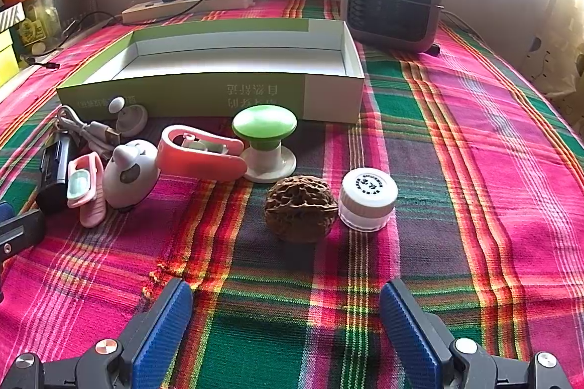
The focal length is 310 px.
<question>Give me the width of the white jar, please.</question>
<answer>Something like 2.6 cm.</answer>
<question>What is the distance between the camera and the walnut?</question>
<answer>I'd estimate 12.3 cm.</answer>
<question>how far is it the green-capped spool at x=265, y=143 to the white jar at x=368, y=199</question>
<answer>approx 5.9 cm</answer>
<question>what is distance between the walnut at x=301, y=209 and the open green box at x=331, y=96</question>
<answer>They're about 9.7 cm apart.</answer>
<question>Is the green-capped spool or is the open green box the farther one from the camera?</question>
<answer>That would be the open green box.</answer>
